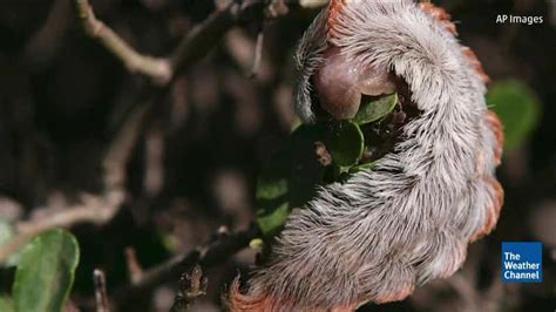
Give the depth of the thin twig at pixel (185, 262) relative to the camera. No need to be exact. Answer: about 0.12 meters
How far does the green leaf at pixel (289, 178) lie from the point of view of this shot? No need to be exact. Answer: about 0.11 meters
